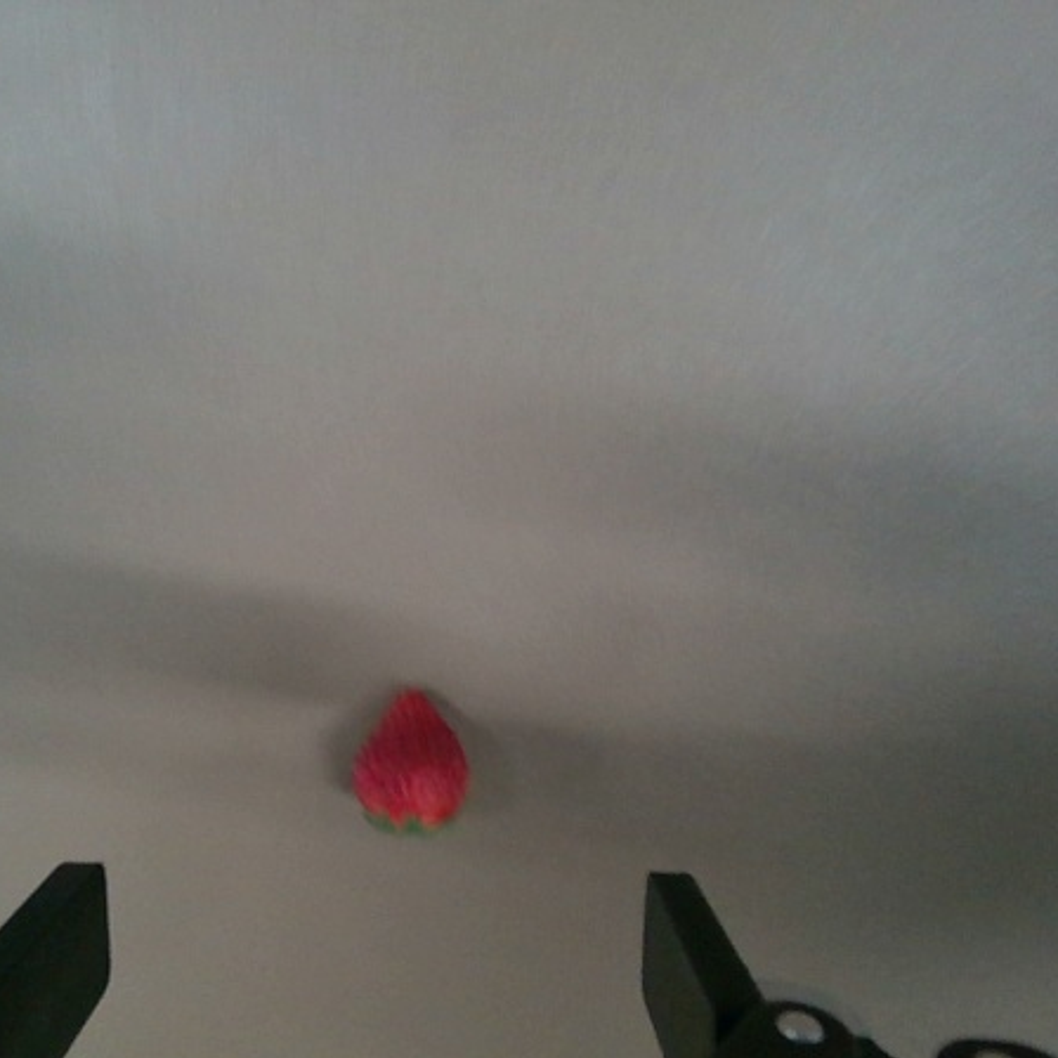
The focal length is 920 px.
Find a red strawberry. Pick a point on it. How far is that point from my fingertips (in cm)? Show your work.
Where the fingertips would meet: pixel (377, 923), depth ~ 16.4 cm
Red strawberry: pixel (409, 766), depth ~ 24.7 cm
Ahead = object depth - fingertip depth = 24.7 - 16.4 = 8.3 cm
Right of the fingertips ~ 0.4 cm
Down from the fingertips ~ -1.1 cm
Total distance = sqrt(ahead**2 + right**2 + down**2) = sqrt(8.3**2 + 0.4**2 + (-1.1)**2) = 8.4 cm
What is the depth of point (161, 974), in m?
0.291
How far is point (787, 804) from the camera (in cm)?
26.4
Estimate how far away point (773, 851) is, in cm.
26.9
